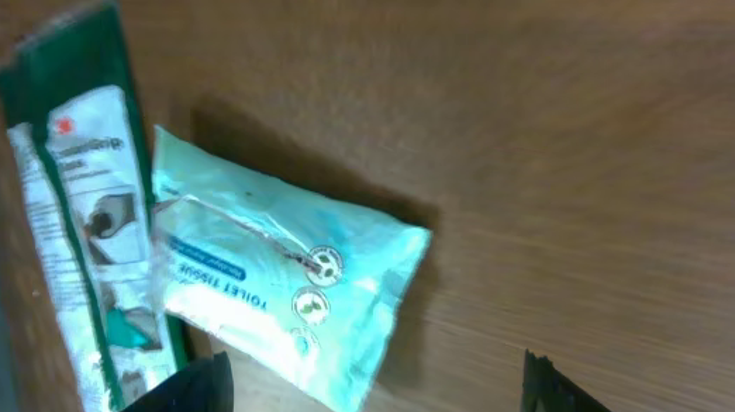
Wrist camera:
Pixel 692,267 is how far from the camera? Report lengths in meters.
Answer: 0.118
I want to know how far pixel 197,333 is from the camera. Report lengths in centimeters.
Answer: 23.8
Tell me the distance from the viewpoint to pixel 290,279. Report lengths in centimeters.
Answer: 15.9
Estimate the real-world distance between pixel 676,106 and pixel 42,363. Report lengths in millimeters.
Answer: 443
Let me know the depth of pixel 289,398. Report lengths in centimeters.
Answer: 21.2
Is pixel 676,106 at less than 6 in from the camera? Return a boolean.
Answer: true
